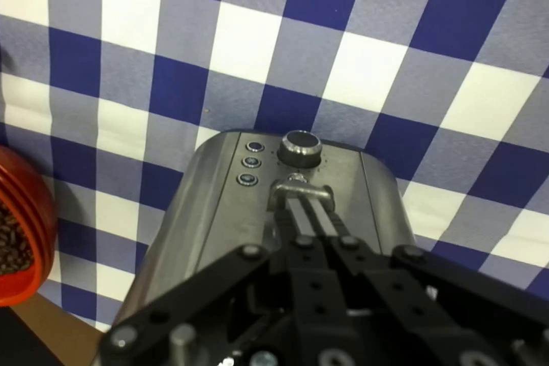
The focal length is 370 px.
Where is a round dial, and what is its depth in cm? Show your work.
Pixel: (300, 150)
Edge pixels: (279, 146), (321, 152)
Size in the image = sqrt((321 - 279)^2 + (152 - 146)^2) = 42 px
Actual size: about 2.5 cm
Depth = focal length * actual size / size in the image = 370 * 2.5 / 42 = 22.0 cm
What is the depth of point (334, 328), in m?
0.080
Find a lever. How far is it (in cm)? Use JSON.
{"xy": [301, 191], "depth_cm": 18.4}
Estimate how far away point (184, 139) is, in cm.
29.2
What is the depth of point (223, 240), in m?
0.172
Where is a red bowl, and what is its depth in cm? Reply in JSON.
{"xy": [27, 183], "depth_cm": 28.5}
